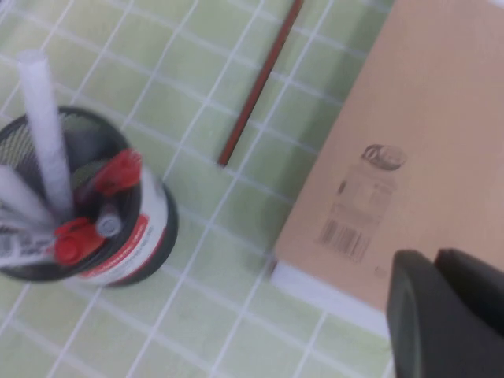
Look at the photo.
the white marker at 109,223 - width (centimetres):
1.1
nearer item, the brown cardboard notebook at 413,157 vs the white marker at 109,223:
white marker
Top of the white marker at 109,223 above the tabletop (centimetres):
10.9
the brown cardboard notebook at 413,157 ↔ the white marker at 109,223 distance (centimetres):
18.5
